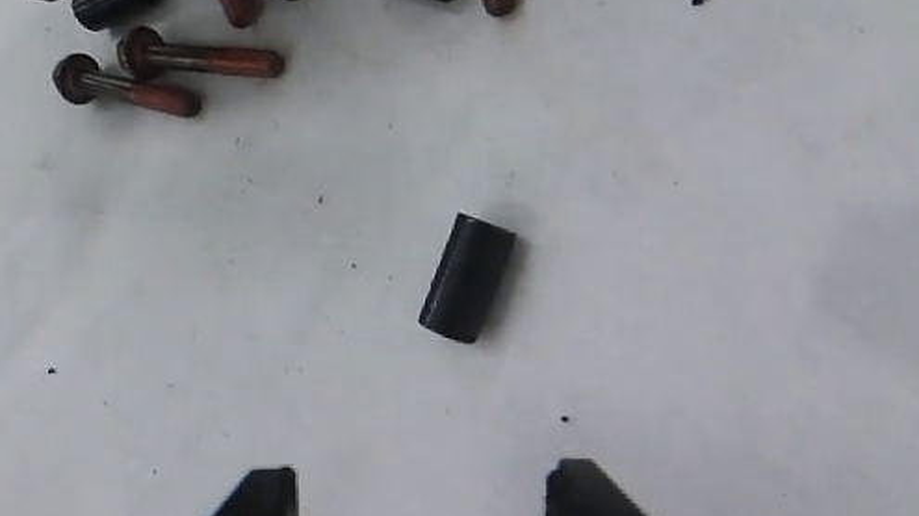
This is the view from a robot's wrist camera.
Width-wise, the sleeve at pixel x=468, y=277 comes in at 19 millimetres.
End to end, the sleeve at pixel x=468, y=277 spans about 34 millimetres.
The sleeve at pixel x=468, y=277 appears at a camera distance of 254 millimetres.
